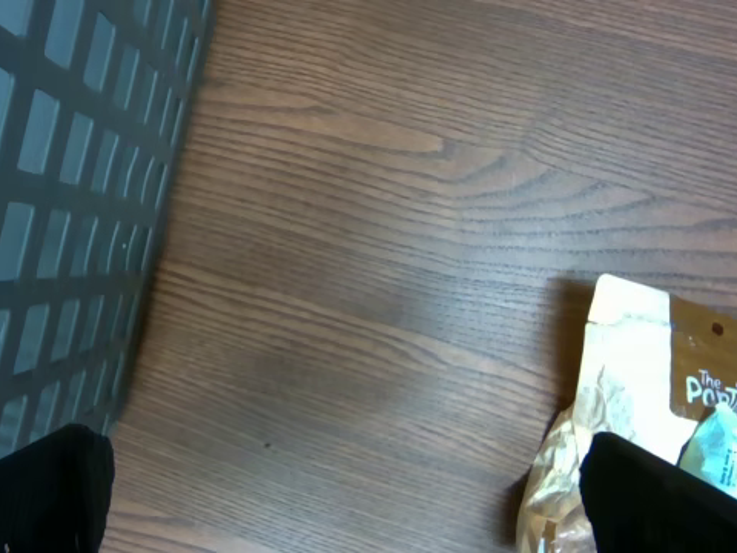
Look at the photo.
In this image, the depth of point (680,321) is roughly 0.27 m.
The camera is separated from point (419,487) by 0.32 m.
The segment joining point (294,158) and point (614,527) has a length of 0.27 m.
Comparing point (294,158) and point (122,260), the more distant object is point (294,158).
